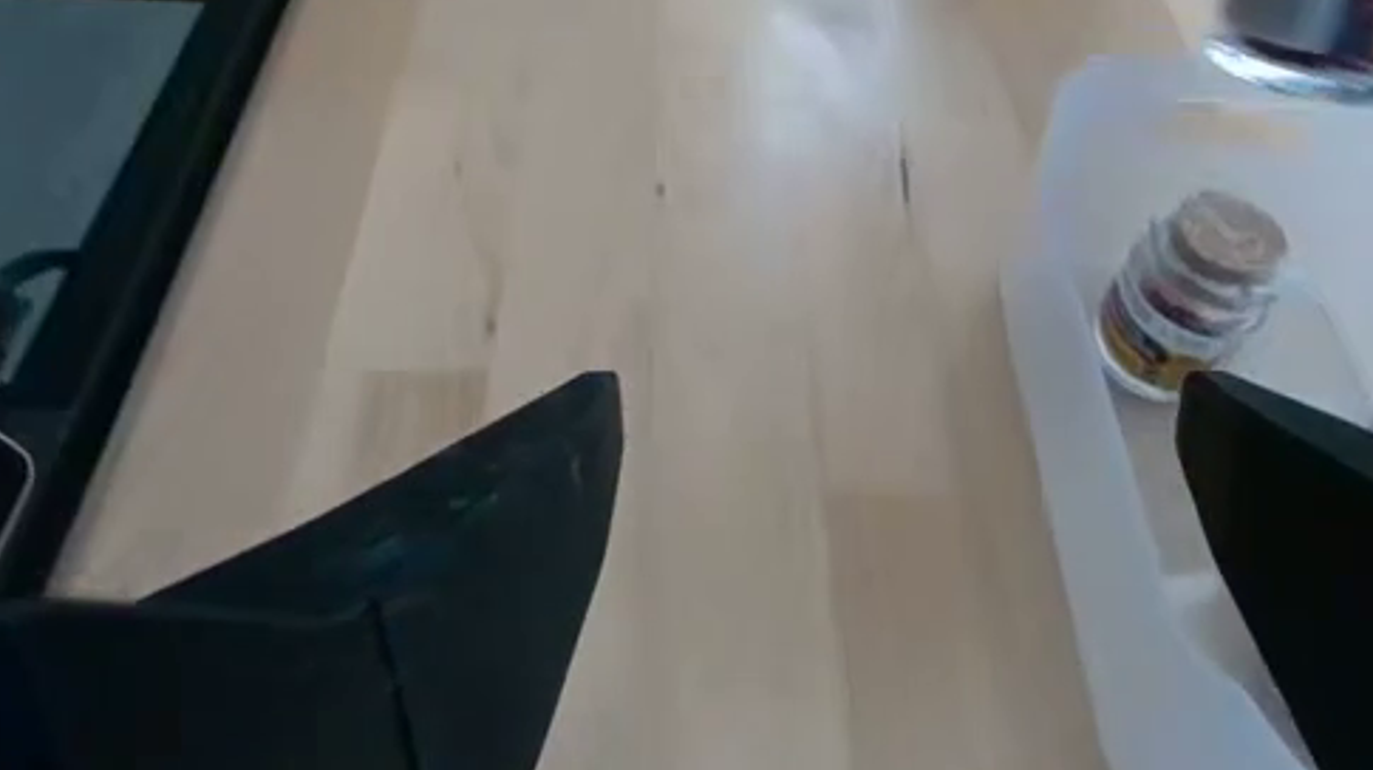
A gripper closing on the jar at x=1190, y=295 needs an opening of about 4.0 cm.
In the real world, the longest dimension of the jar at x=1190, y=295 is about 6.4 cm.
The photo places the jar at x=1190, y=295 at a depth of 24.9 cm.
